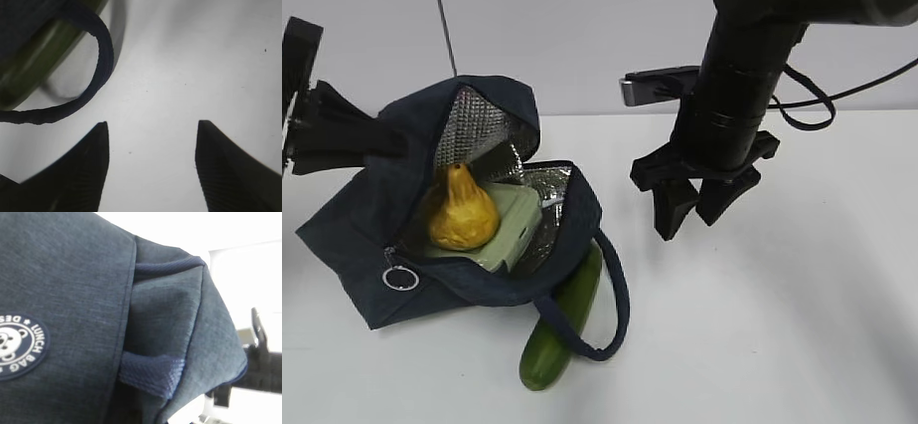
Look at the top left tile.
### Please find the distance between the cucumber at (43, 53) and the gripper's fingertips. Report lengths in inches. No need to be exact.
5 inches.

